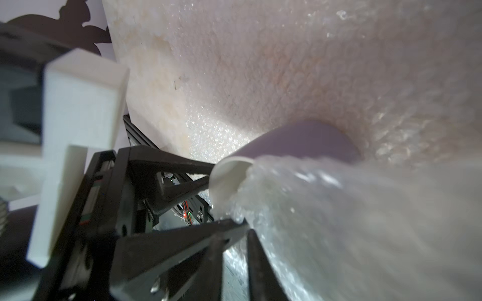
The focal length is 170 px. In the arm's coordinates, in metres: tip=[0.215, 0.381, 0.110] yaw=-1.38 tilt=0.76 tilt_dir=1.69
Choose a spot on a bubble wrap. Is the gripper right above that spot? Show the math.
Bubble wrap: pixel (374, 67)
Going straight down, the gripper lands at: (308, 169)
Error right in the picture ≈ 0.028 m
Error up in the picture ≈ 0.083 m
Picture right, in the arm's axes = (cos(yaw), sin(yaw)) = (cos(-1.38), sin(-1.38)) = (0.190, -0.982)
Picture up, in the arm's axes = (-sin(yaw), cos(yaw)) = (0.982, 0.190)
Move = error right × picture right + error up × picture up = 0.028 × (0.190, -0.982) + 0.083 × (0.982, 0.190) = (0.087, -0.012) m
Goal = tip + move = (0.215, 0.381) + (0.087, -0.012) = (0.302, 0.369) m
Length of the move = √(0.087² + (-0.012)²) = 0.088 m
Lined up (within 0.02 m)? 0.088 ≥ 0.02, so no
